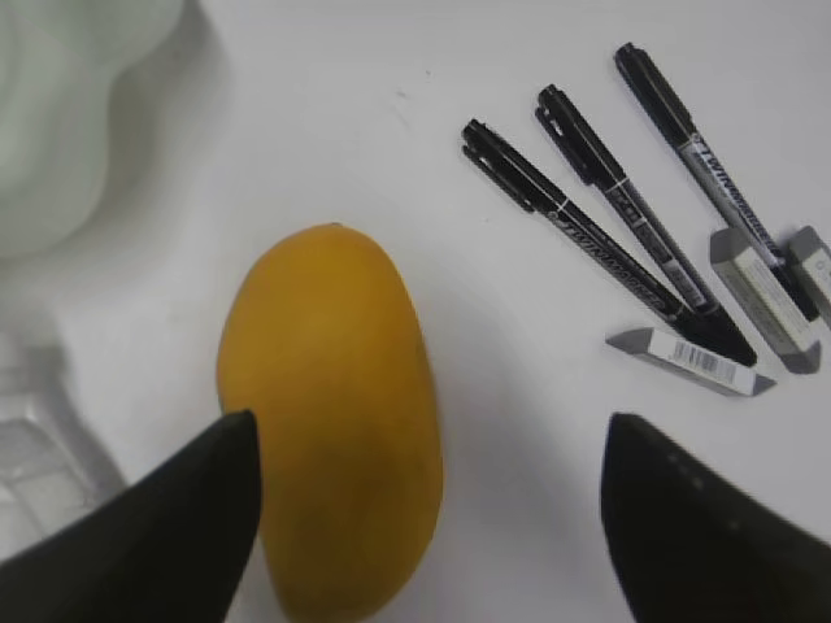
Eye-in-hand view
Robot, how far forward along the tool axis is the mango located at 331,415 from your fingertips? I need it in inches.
Approx. 2 inches
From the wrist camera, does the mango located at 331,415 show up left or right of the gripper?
Left
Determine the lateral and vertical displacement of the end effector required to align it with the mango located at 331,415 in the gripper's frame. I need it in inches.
1 inch left, 1 inch down
